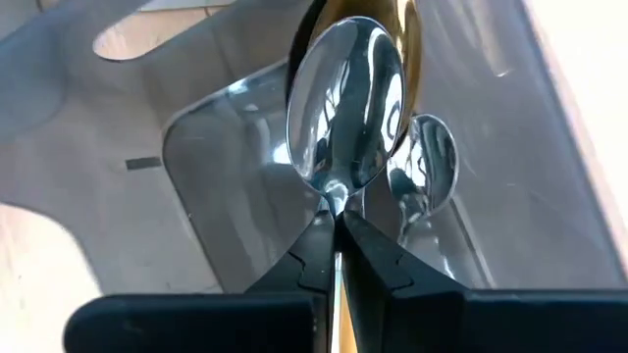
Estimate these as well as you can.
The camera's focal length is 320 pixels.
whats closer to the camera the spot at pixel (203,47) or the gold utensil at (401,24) The gold utensil at (401,24)
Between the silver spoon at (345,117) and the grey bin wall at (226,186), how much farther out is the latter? 2.2 inches
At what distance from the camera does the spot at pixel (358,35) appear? 3.9 inches
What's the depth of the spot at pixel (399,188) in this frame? 5.5 inches
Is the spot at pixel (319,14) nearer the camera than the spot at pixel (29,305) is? Yes
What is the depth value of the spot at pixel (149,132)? 6.5 inches
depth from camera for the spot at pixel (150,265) 6.8 inches
